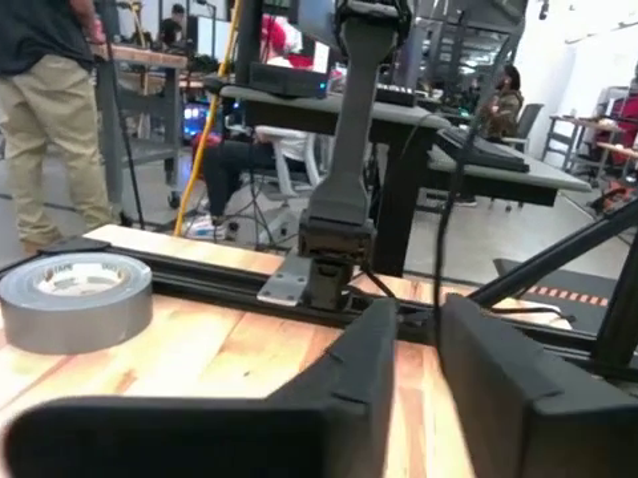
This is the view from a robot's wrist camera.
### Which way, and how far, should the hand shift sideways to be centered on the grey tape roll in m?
left by 0.312

